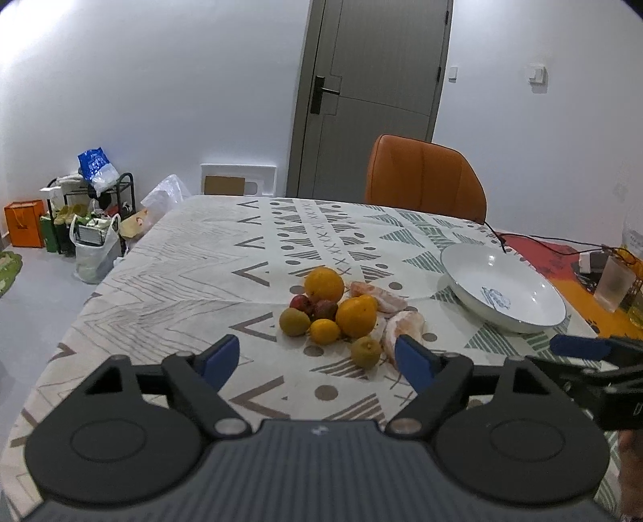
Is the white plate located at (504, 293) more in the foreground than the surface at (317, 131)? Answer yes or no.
Yes
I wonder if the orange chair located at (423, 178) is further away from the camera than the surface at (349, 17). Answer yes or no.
No
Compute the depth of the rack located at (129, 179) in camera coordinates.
5.0 ft
